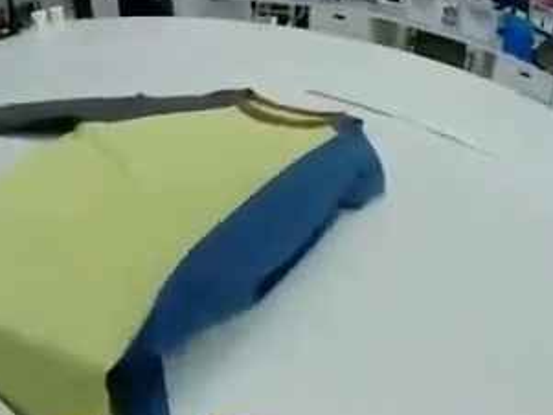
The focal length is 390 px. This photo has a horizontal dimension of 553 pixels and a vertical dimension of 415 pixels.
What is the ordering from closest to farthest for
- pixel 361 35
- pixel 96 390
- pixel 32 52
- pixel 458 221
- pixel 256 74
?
1. pixel 96 390
2. pixel 458 221
3. pixel 256 74
4. pixel 32 52
5. pixel 361 35

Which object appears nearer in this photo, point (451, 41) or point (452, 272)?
point (452, 272)

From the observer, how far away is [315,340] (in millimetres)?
197

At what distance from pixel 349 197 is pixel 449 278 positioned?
9.7cm

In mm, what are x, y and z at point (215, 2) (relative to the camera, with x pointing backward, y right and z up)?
(-2889, -379, 1698)

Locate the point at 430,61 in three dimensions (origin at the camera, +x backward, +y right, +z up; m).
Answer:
(-0.932, 0.434, 0.383)

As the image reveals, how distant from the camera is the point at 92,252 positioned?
0.719 ft

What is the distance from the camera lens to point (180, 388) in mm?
163

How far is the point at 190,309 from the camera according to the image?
16.2 centimetres

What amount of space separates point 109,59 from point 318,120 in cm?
49.1

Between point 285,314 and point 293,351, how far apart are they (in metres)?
0.025

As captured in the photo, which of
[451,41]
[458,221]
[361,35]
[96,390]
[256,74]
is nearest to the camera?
[96,390]

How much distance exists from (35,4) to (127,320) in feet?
23.045

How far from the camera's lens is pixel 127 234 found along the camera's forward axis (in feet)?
0.783

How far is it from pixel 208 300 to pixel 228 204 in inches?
4.46

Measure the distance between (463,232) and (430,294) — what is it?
0.301ft

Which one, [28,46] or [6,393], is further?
[28,46]

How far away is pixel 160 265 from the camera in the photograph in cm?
21.4

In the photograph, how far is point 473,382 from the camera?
183 millimetres

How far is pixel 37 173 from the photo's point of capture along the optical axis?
0.986ft

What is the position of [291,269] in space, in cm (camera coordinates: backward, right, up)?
(-24.1, 1.0, -3.8)

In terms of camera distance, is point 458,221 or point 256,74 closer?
point 458,221

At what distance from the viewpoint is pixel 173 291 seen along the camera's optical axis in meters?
0.155
